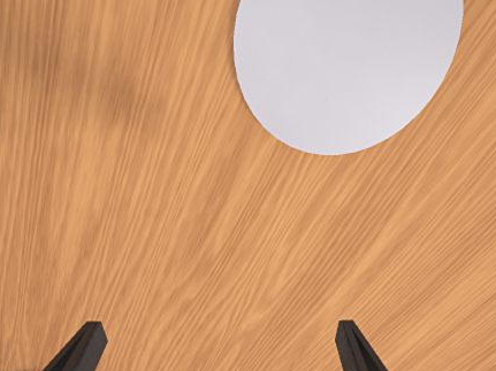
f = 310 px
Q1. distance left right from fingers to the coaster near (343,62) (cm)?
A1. 5.0 centimetres to the right

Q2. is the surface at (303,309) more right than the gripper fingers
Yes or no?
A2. yes

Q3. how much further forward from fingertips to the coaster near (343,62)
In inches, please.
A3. 3.6 inches

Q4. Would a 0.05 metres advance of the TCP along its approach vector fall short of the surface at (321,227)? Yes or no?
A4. yes

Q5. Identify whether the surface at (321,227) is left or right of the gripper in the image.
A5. right

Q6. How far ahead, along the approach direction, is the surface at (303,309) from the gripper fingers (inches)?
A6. 3.8 inches

